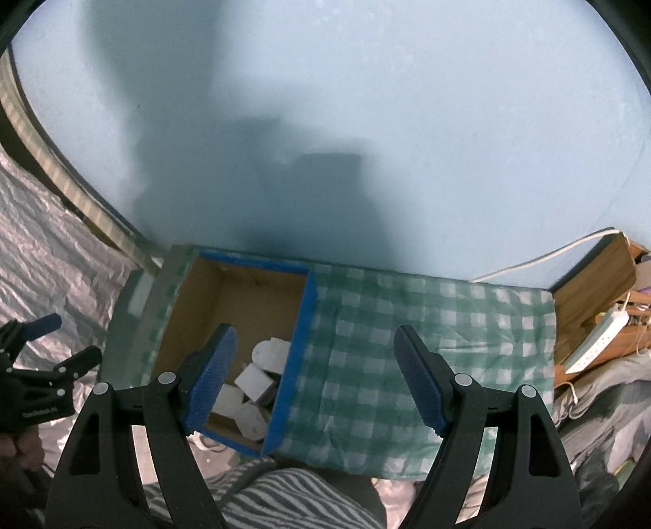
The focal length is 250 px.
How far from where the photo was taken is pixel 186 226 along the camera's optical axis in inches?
22.72

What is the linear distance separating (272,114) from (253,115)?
0.030 metres

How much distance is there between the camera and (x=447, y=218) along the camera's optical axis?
1.191ft

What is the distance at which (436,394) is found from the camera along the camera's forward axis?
0.226ft

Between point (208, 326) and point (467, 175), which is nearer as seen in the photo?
point (467, 175)

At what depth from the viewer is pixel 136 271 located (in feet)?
2.159

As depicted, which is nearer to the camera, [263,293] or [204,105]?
[204,105]

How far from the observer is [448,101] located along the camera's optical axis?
21.1 centimetres

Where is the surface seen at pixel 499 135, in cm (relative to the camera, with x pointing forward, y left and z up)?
(21.7, -22.4, 15.8)

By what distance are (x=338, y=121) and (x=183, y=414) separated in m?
0.323

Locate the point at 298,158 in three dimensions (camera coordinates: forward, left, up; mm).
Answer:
(350, 28, 156)

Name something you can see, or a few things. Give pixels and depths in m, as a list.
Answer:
- green checked cloth [407,318]: 0.482 m

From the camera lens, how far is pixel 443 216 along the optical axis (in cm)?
36.3

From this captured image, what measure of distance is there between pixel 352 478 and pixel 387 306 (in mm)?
354

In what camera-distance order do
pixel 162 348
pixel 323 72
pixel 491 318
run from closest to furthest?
pixel 323 72 → pixel 162 348 → pixel 491 318

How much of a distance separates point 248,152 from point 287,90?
0.428 feet

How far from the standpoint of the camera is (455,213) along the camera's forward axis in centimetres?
34.8

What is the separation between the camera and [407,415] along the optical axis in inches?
14.91
